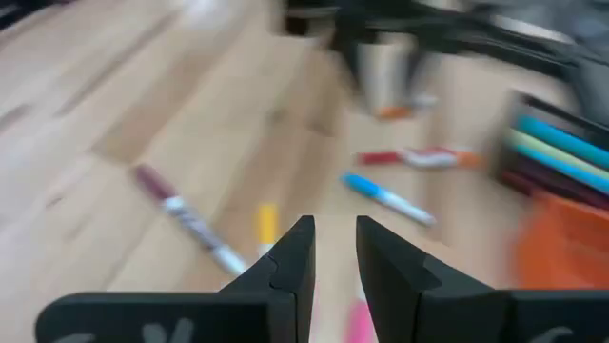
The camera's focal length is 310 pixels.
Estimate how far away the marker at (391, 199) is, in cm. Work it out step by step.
Physical span ≈ 9.8 cm
Opposite edges: (344, 176), (435, 221)
Span in pixels = √((435 − 344)² + (221 − 176)²) = 102 px
Distance from the camera = focal length × physical span / span in pixels = 310 × 9.8 / 102 = 29.8 cm
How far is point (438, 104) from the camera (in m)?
0.404
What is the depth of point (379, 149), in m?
0.339
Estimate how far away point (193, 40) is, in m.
0.397
